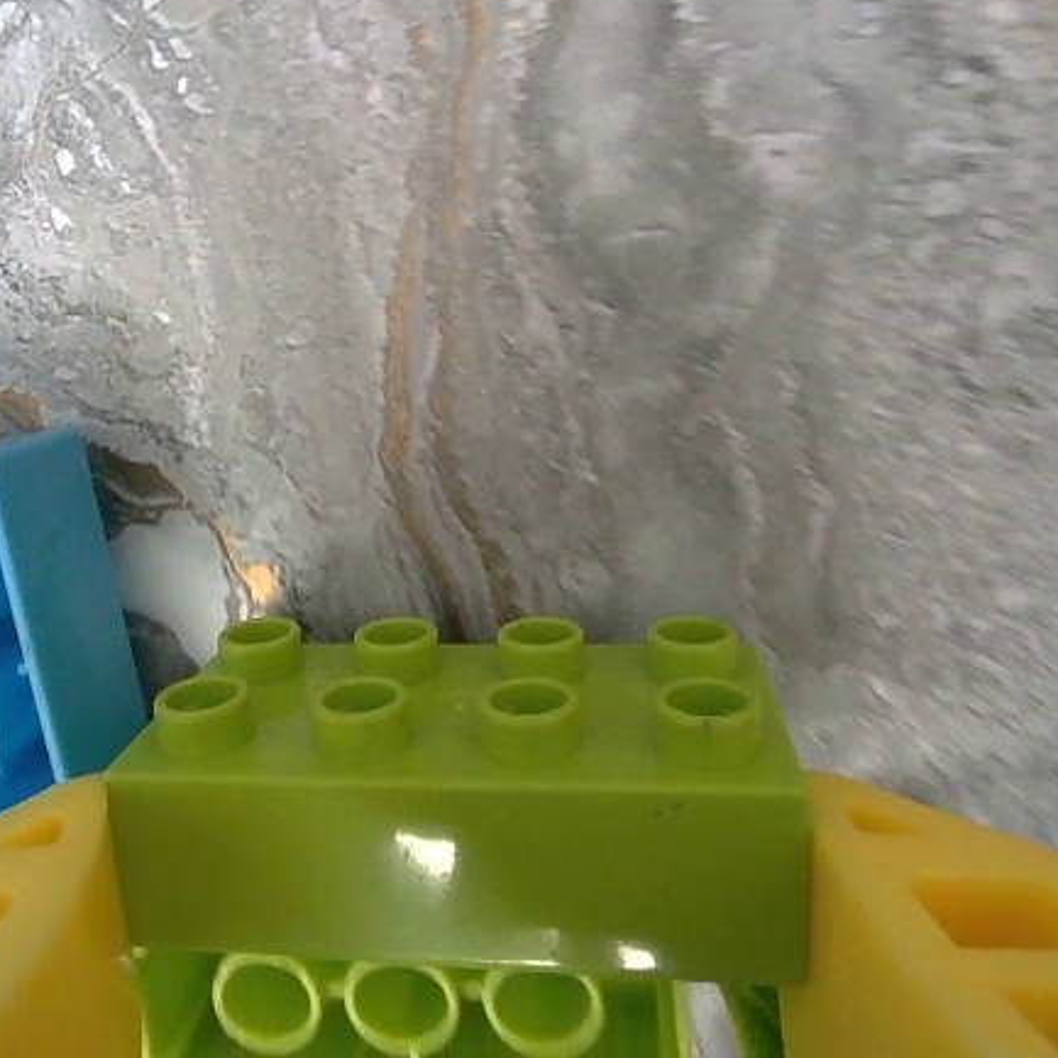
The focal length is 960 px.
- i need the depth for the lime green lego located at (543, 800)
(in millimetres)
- Estimated at 76mm.
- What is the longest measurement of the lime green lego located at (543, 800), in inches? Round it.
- It measures roughly 2in.
